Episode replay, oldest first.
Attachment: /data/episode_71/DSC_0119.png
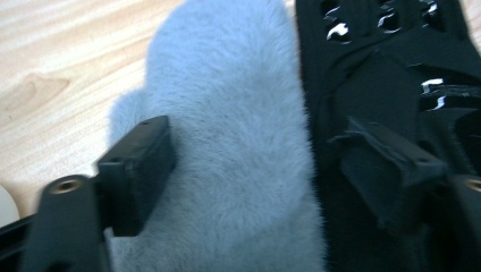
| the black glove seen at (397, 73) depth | 123 millimeters |
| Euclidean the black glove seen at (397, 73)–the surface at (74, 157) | 174 millimeters |
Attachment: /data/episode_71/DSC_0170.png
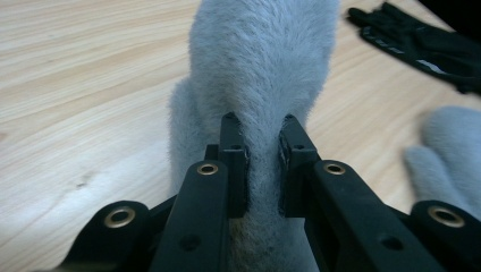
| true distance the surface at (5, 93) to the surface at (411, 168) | 359 millimeters |
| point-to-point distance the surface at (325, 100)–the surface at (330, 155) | 63 millimeters |
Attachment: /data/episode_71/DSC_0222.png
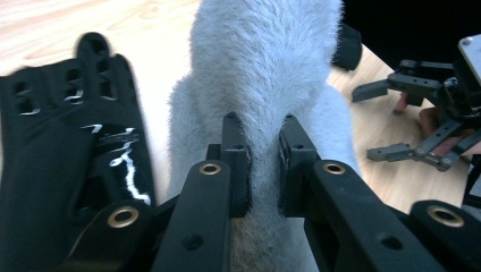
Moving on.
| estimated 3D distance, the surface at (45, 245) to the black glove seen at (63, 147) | 64 millimeters |
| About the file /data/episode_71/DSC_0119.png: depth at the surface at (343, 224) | 92 millimeters |
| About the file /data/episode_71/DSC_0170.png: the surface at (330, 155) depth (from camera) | 227 millimeters |
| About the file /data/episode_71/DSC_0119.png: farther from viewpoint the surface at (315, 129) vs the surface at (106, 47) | the surface at (106, 47) |
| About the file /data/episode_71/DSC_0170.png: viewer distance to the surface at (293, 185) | 86 millimeters |
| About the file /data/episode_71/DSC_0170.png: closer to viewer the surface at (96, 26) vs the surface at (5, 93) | the surface at (5, 93) |
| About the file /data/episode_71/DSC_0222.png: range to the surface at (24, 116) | 178 millimeters |
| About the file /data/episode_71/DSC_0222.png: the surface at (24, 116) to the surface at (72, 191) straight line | 69 millimeters |
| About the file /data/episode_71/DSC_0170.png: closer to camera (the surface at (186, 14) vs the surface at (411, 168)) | the surface at (411, 168) |
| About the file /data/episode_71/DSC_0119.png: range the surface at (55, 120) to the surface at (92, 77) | 32 millimeters |
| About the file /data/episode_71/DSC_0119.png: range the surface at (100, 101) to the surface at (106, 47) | 40 millimeters |
